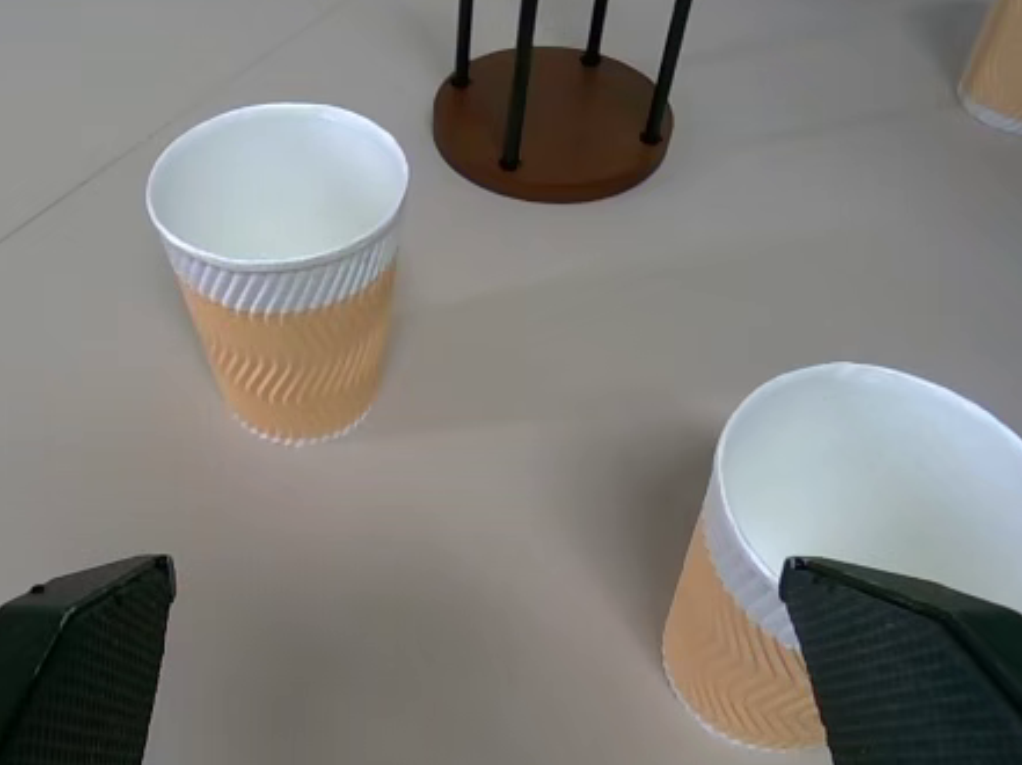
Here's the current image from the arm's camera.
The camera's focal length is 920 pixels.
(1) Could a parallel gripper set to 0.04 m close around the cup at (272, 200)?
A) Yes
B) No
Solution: B
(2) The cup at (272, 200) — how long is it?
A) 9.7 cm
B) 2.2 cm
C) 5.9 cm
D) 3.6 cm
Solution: A
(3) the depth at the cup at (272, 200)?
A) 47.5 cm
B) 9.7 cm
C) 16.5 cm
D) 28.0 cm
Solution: D
